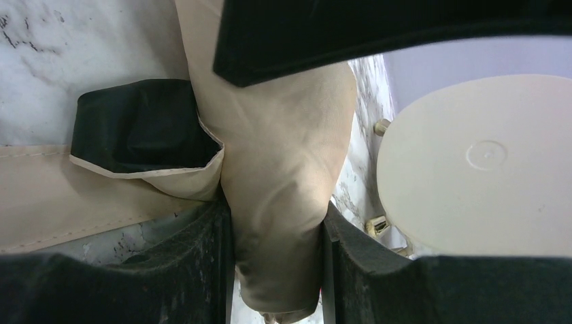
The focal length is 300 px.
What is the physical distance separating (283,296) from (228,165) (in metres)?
0.056

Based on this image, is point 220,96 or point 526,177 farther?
point 526,177

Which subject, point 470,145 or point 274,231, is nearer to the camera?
point 274,231

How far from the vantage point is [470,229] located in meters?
0.287

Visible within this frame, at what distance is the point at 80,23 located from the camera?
0.100 meters

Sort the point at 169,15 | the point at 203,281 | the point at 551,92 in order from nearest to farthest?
the point at 203,281
the point at 169,15
the point at 551,92

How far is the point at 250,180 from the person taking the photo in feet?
0.365

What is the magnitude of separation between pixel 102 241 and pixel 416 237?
29.5 centimetres

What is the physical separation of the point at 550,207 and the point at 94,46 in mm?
356

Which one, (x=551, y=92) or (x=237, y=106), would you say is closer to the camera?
(x=237, y=106)

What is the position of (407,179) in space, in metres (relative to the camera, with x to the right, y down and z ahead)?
(0.142, 0.020, 0.346)

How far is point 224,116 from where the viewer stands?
10.9cm

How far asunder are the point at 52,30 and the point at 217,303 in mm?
100

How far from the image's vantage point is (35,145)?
8.7cm

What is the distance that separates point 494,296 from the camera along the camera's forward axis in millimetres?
30

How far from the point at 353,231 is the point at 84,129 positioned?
92 millimetres

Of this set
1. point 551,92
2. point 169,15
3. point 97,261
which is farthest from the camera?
point 551,92

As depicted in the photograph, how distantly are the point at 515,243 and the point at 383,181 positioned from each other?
141mm

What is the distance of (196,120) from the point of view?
114mm

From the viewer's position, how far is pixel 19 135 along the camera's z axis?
8.4 centimetres

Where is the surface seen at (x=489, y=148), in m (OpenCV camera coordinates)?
(0.220, -0.014, 0.316)

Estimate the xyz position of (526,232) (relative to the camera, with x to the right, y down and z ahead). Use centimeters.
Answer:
(21.7, 6.4, 26.2)

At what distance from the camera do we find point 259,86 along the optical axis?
10.7 centimetres
